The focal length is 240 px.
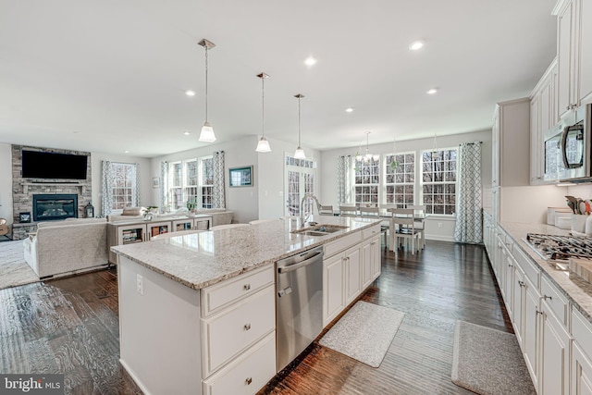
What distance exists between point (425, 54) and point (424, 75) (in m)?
0.51

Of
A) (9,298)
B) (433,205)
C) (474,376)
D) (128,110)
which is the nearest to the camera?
(474,376)

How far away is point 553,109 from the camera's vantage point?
2.10m

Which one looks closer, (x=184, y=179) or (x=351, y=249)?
(x=351, y=249)

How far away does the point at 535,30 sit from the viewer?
7.00 feet

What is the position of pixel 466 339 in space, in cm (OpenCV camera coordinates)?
(149, 123, 212)

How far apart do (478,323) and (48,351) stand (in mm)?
3829

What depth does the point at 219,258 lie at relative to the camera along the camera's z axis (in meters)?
1.55

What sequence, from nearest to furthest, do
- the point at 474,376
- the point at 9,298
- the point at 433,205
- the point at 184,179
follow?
the point at 474,376
the point at 9,298
the point at 433,205
the point at 184,179

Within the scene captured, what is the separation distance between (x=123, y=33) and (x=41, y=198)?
8191 millimetres

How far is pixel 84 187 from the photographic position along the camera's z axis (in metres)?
8.05

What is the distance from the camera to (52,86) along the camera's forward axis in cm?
317

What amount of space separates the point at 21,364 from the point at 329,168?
7455 mm

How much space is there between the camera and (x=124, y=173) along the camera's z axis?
910 cm

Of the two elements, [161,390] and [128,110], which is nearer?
[161,390]

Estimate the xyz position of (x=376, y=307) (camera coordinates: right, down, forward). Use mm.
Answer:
(891, 1225, 2705)

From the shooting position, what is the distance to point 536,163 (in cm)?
262

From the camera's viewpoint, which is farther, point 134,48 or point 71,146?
point 71,146

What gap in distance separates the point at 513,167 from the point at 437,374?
255 centimetres

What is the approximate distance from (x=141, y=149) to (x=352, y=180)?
22.4 feet

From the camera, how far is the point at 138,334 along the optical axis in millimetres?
1608

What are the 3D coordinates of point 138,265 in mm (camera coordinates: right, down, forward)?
(-1018, 442, 1569)

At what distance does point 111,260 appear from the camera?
4.21 metres
